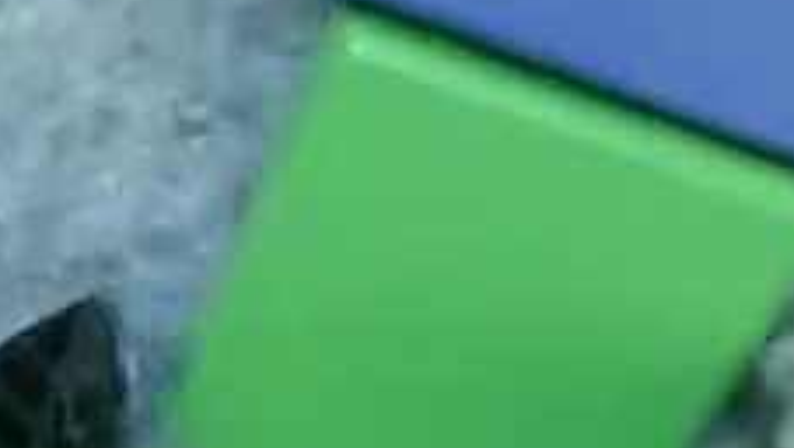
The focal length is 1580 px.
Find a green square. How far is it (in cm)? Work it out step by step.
Position in the image: (487, 288)
Opposite edges: (241, 218), (721, 403)
Size in the image = √((721 - 241)² + (403 - 218)²) = 514 px
Actual size ≈ 3.3 cm
Depth = focal length · actual size / size in the image = 1580 · 3.3 / 514 = 10.1 cm
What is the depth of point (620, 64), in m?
0.095
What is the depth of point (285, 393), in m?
0.104
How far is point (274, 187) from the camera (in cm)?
9.9
